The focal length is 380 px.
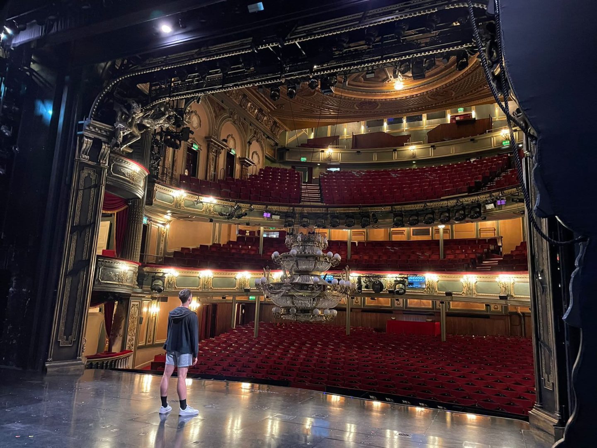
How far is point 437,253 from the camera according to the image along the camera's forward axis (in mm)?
15445

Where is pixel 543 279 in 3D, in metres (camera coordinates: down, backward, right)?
(0.51, -3.49, 2.25)

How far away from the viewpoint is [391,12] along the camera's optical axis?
4402 mm

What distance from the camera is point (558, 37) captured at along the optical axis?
1.23 metres

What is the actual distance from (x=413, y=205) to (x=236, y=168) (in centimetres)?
777

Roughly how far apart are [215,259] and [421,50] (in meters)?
10.0

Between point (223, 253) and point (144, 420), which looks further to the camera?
point (223, 253)

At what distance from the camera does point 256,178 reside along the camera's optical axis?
16547 millimetres

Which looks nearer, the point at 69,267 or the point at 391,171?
the point at 69,267

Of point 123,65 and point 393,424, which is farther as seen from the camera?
point 123,65

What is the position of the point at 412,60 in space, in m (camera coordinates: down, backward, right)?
(-2.26, -5.26, 1.58)

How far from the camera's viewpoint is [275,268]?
45.7 ft

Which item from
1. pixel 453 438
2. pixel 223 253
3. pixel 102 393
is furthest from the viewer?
pixel 223 253

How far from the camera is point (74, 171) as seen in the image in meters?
5.80

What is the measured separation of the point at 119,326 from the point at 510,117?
35.0 feet

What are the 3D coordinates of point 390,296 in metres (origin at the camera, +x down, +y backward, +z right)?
(2.56, -13.44, 3.27)

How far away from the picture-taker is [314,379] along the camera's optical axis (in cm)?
675

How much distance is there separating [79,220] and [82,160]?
933mm

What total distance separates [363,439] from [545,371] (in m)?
1.81

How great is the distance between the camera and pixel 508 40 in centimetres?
129

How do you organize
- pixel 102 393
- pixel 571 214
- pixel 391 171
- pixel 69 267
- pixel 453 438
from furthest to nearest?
pixel 391 171
pixel 69 267
pixel 102 393
pixel 453 438
pixel 571 214

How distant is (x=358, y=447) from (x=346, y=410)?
1.08m

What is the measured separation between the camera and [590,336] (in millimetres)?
1104
